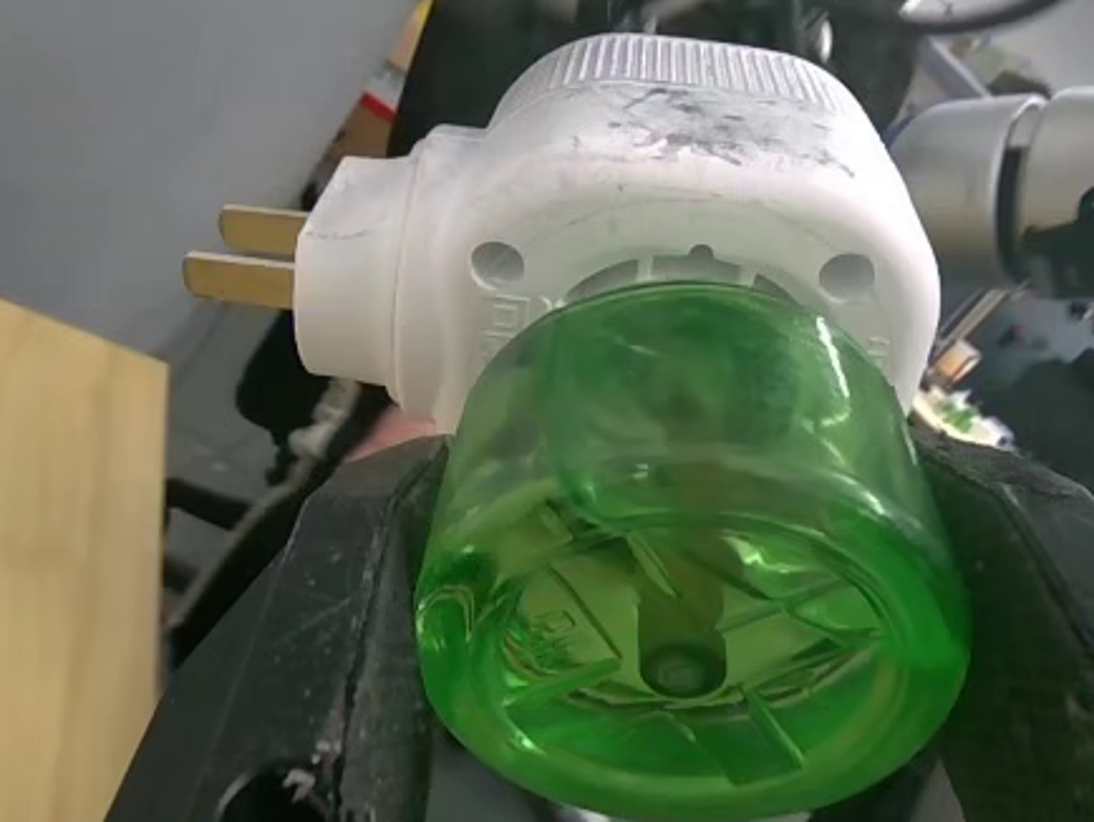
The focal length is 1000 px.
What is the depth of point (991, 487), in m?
0.078
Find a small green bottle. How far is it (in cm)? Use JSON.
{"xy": [691, 611], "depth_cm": 7.9}
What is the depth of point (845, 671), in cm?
8.0
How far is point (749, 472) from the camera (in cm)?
7.4
